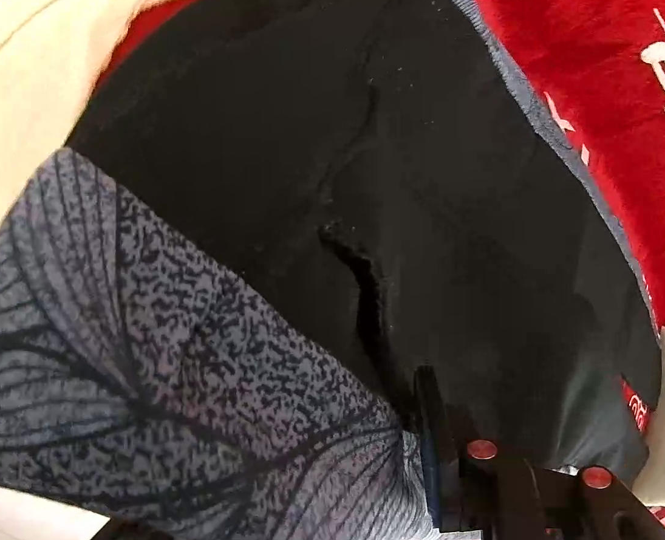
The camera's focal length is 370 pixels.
Which has the larger distance to the camera, point (x=652, y=93) or point (x=249, y=75)?
point (x=652, y=93)
Which is nearest the camera out of point (x=610, y=12) and point (x=577, y=71)?
point (x=610, y=12)
Is the distance from the camera to point (x=557, y=33) greater than the distance to point (x=663, y=314)? (Y/N)
N
How far back from the lens is point (x=530, y=39) (millimetres)? Just the number.
282
Determine the distance from point (x=530, y=39) to point (x=610, y=12). Report lengths in millimetres. Just the number.
91
